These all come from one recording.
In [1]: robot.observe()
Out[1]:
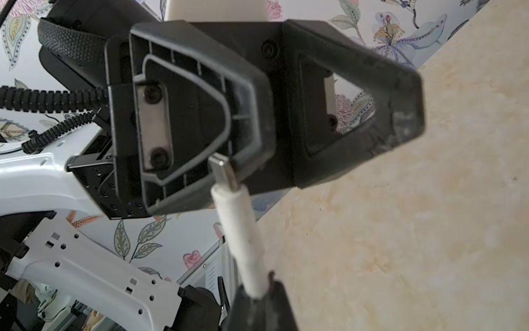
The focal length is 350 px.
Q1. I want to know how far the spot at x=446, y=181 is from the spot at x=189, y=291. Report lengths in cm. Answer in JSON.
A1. {"value_cm": 36.6}

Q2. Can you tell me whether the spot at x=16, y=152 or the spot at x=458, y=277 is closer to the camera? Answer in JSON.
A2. {"value": "spot at x=16, y=152"}

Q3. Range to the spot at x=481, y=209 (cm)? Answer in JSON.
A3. {"value_cm": 42.0}

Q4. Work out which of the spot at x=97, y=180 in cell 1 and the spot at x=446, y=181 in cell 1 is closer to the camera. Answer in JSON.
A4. {"value": "spot at x=97, y=180 in cell 1"}

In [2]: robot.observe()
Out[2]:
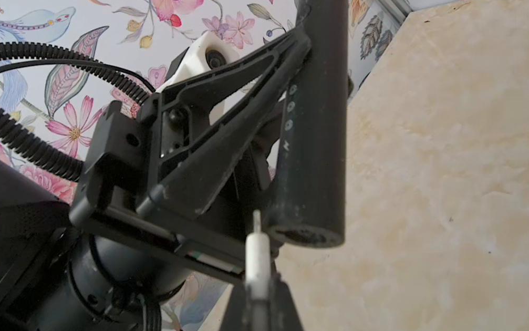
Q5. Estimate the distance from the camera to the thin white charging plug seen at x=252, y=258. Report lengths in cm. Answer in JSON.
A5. {"value_cm": 9.8}

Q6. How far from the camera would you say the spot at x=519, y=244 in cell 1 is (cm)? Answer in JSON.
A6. {"value_cm": 37.1}

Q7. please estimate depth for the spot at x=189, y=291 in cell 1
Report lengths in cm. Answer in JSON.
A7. {"value_cm": 49.7}

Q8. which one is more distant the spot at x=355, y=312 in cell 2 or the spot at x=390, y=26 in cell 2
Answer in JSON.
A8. {"value": "spot at x=390, y=26 in cell 2"}

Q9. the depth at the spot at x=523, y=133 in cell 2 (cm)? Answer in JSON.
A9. {"value_cm": 36.1}

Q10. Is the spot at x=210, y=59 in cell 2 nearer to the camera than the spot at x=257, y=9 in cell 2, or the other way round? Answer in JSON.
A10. {"value": "spot at x=210, y=59 in cell 2"}

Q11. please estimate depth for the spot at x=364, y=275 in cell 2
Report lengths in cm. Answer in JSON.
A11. {"value_cm": 43.4}

